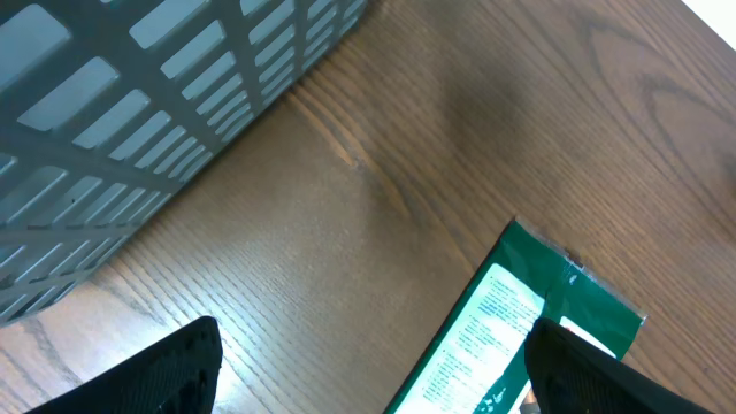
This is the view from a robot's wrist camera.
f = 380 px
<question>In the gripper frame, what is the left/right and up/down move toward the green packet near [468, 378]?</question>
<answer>0.074 meters right, then 0.170 meters down</answer>
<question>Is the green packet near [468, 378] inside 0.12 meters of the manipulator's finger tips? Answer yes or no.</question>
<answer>no</answer>
